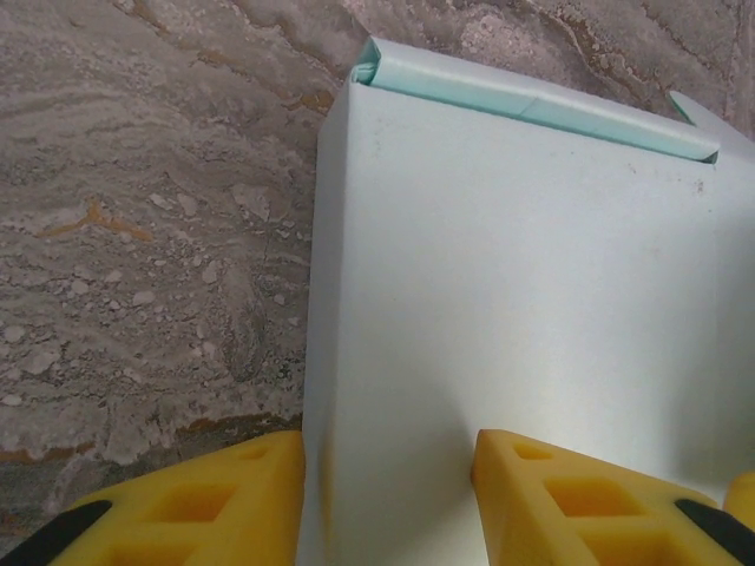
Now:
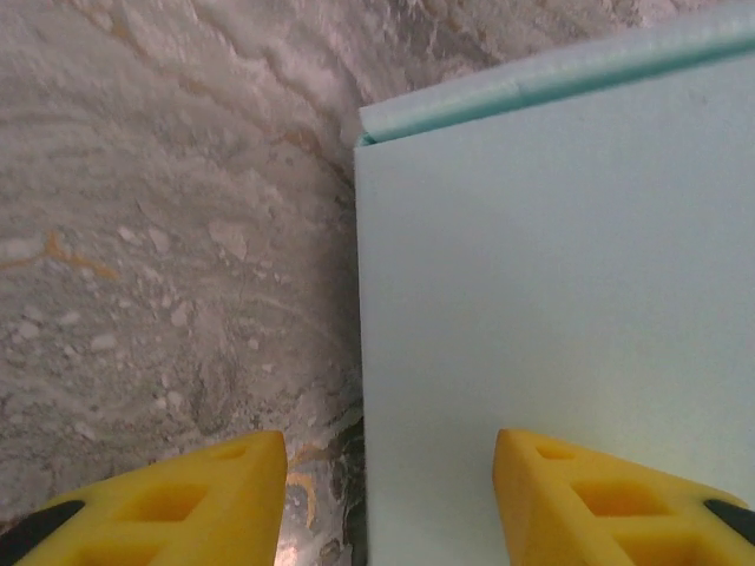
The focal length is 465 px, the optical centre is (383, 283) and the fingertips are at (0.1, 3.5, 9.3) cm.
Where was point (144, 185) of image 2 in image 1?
[171, 154]
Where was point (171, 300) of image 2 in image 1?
[201, 259]
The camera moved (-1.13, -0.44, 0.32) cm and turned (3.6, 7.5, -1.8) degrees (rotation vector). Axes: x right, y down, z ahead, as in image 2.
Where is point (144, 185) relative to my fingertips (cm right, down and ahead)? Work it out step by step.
Match in image 1: (171, 154)
Lens distortion: small
Without the rotation = (171, 154) rotated by (-3.6, -7.5, 1.8) degrees = (101, 169)
Shift in x = 101 − 144 = -43 px
Pixels from centre = 101 − 383 = -282 px
Depth = (focal length × move right − pixels from centre × move ahead) / shift = (465 × (-1.13) − (-282) × 0.32) / (-43) = (-525.45 − (-90.24)) / (-43) = -435.21 / (-43) = 10.1 cm
Right of the camera = (x − centre x) × depth / focal length = (144 − 383) × 10.1 / 465 = -5.2 cm
Down from the camera = (y − centre y) × depth / focal length = (185 − 283) × 10.1 / 465 = -2.1 cm
Offset = (right, down, depth) − fingertips = (-5.2, -2.1, 10.1) − (0.1, 3.5, 9.3) = (-5.3, -5.6, 0.8) cm
Between the fingers? no
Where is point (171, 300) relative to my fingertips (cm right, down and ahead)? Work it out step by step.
Match in image 1: (201, 259)
Lens distortion: small
Without the rotation = (201, 259) rotated by (-3.6, -7.5, 1.8) degrees = (127, 281)
Shift in x = 127 − 171 = -44 px
Pixels from centre = 127 − 383 = -256 px
Depth = (focal length × move right − pixels from centre × move ahead) / shift = (465 × (-1.13) − (-256) × 0.32) / (-44) = (-525.45 − (-81.92)) / (-44) = -443.53 / (-44) = 10.1 cm
Right of the camera = (x − centre x) × depth / focal length = (171 − 383) × 10.1 / 465 = -4.6 cm
Down from the camera = (y − centre y) × depth / focal length = (300 − 283) × 10.1 / 465 = 0.4 cm
Offset = (right, down, depth) − fingertips = (-4.6, 0.4, 10.1) − (0.1, 3.5, 9.3) = (-4.7, -3.1, 0.8) cm
Between the fingers? no
